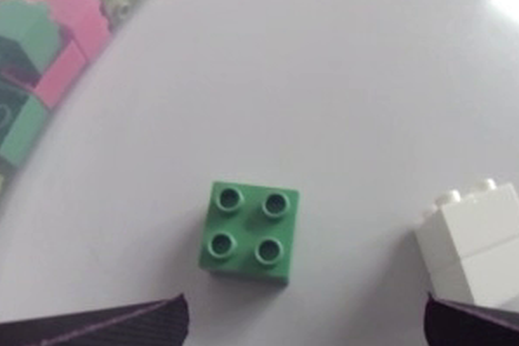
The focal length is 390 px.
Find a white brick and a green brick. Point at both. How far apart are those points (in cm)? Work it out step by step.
White brick: pixel (481, 247), depth ≈ 12.1 cm
Green brick: pixel (249, 233), depth ≈ 13.2 cm
Offset in the image plane ≈ 7.7 cm
Depth offset = 13.2 − 12.1 = 1.1 cm
Total distance = √(offset in the image plane² + depth offset²) = √(7.7² + 1.1²) = 7.8 cm
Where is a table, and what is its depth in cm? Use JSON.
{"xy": [339, 79], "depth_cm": 17.4}
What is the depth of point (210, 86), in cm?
17.2
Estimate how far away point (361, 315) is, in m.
0.144
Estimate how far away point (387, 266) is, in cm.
14.9
